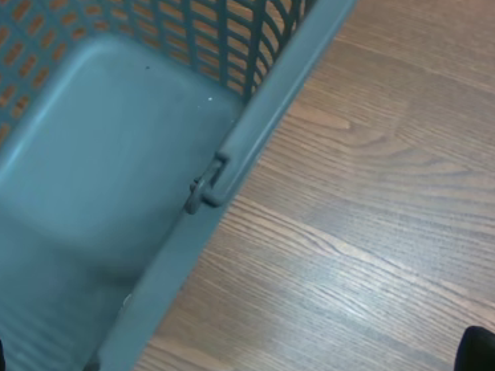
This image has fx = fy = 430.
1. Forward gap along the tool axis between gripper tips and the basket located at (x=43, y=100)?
0.397 metres.
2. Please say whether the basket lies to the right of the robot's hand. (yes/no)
No.
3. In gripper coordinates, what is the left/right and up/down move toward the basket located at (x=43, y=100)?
0.195 metres left, 0.037 metres down.
